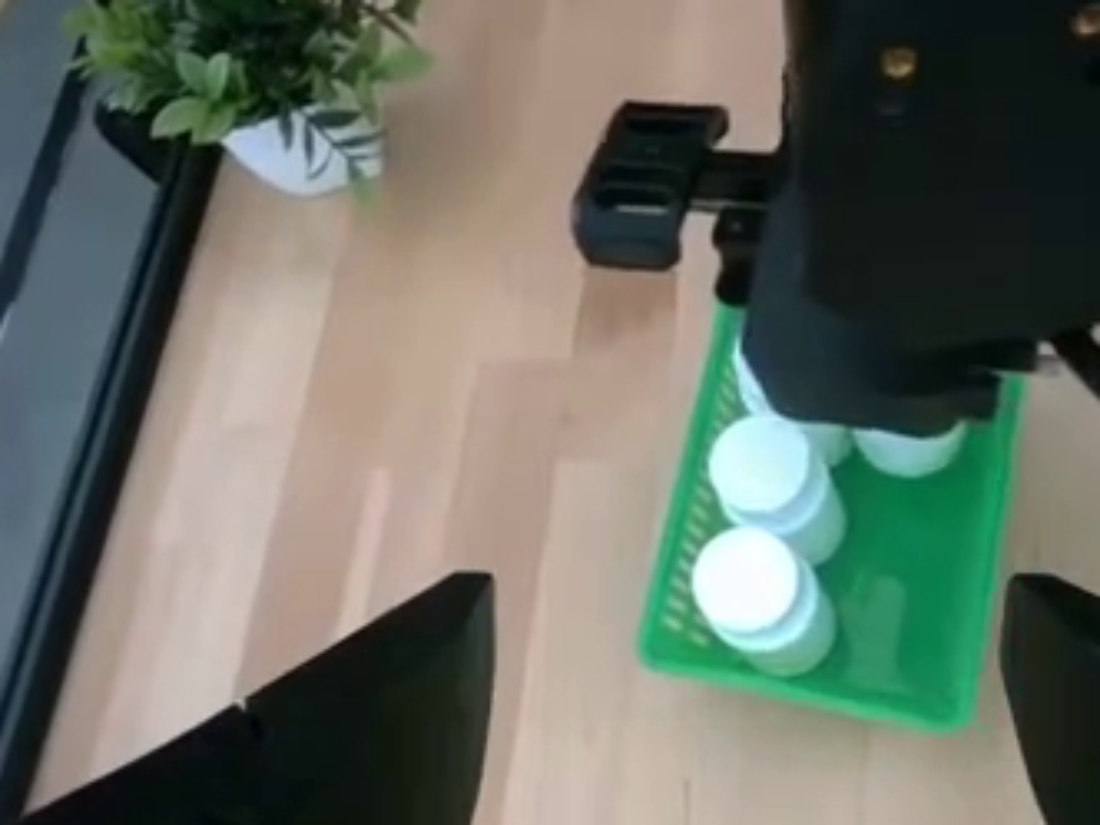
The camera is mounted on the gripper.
- how wide the bottle located at (763, 604) is in cm? Round it.
- 4 cm wide.
- Camera-to-bottle located at (763, 604) range in cm? Round it.
- Approximately 35 cm.
- depth from camera for the green basket located at (912, 568)
(in cm) Round it.
- Around 41 cm.
